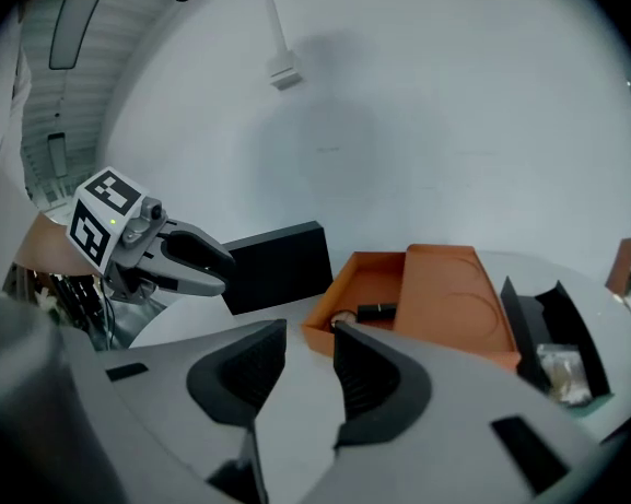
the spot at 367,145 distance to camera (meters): 0.367
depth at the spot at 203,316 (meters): 0.349
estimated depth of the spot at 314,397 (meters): 0.173
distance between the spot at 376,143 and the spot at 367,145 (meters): 0.023
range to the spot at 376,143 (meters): 0.358
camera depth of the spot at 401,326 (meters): 0.171
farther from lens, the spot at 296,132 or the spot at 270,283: spot at 296,132
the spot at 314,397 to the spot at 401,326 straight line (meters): 0.140
